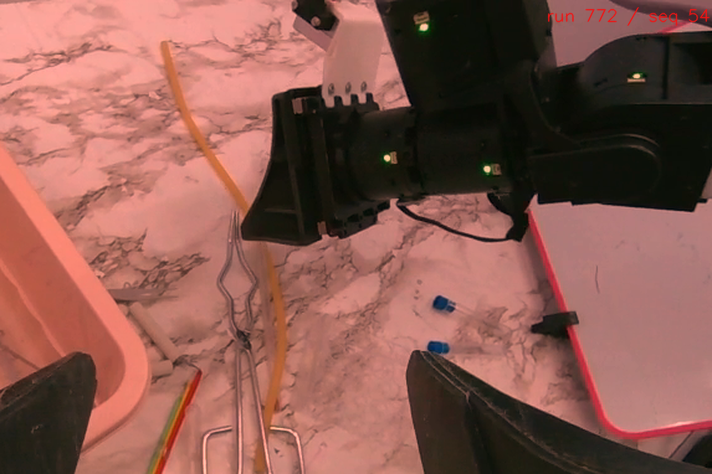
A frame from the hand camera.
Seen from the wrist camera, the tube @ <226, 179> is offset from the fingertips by 4.0 centimetres to the left.
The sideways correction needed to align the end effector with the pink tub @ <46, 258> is 11.4 centimetres to the left.
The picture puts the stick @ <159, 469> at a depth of 37.2 centimetres.
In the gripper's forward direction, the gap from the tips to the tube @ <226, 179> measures 32.7 centimetres.
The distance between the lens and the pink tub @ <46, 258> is 28.0 centimetres.
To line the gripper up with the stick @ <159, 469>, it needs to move 7.5 centimetres to the left.
